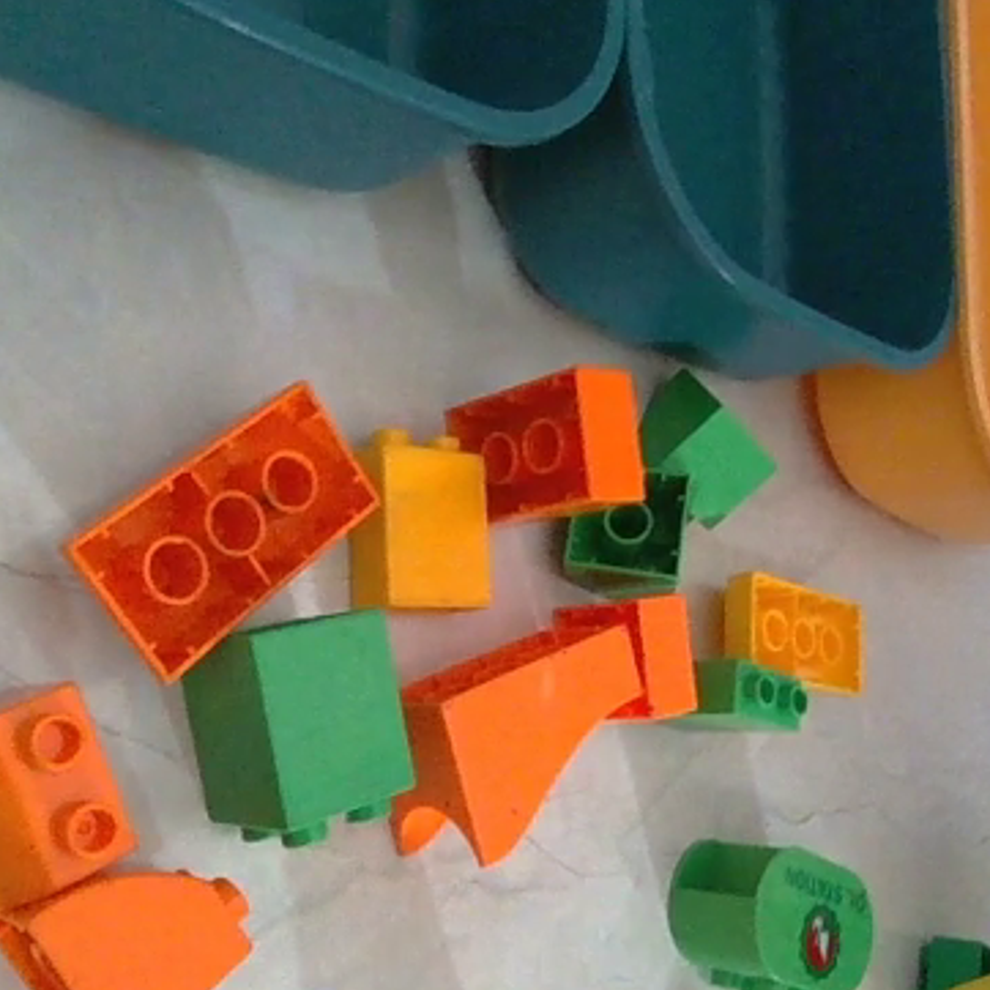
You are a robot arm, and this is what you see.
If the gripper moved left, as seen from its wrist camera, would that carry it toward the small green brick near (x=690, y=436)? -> no
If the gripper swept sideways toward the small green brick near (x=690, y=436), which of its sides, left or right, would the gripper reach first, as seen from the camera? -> left
